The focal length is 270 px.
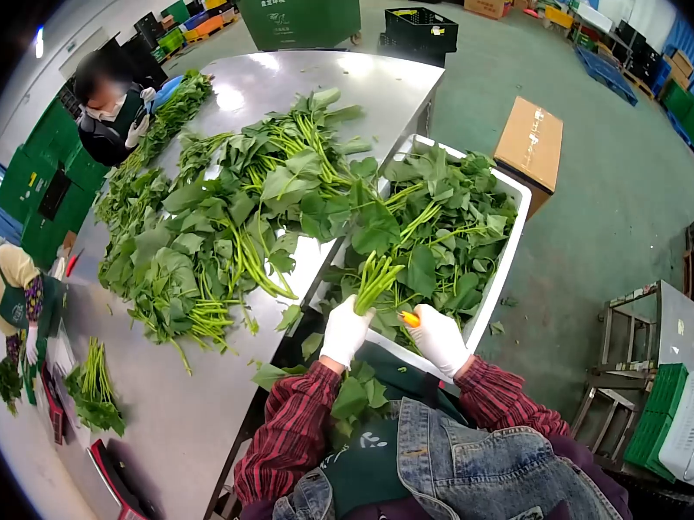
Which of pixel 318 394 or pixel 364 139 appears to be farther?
pixel 364 139

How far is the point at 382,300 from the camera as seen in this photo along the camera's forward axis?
64.4 centimetres

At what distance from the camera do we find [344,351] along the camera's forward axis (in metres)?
0.373

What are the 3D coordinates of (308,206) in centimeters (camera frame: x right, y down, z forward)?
(-7.3, -10.2, 49.6)

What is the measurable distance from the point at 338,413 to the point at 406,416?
11.1 centimetres

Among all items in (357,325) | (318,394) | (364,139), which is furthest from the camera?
(364,139)

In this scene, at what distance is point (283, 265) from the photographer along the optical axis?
1.680 ft

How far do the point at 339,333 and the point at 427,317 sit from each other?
14.0cm

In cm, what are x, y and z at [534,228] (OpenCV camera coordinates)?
(98.0, -18.2, 114.6)

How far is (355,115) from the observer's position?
64.2cm

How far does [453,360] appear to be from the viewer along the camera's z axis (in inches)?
13.85

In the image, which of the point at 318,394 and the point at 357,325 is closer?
the point at 318,394

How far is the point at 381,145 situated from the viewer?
597 millimetres

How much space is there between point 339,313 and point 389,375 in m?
0.153

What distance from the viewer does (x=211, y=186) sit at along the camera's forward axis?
1.637 feet

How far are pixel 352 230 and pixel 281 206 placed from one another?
0.182 metres

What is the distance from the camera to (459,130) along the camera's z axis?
1.425 meters

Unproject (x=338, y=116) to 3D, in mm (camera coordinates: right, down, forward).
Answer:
(-30, -383, 638)

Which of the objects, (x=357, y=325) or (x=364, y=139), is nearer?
(x=357, y=325)

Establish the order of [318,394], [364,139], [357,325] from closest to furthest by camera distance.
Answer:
[318,394] → [357,325] → [364,139]

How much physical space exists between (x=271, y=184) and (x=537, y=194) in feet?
3.173

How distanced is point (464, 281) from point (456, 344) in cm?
27.8

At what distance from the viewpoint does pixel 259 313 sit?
1.619 feet
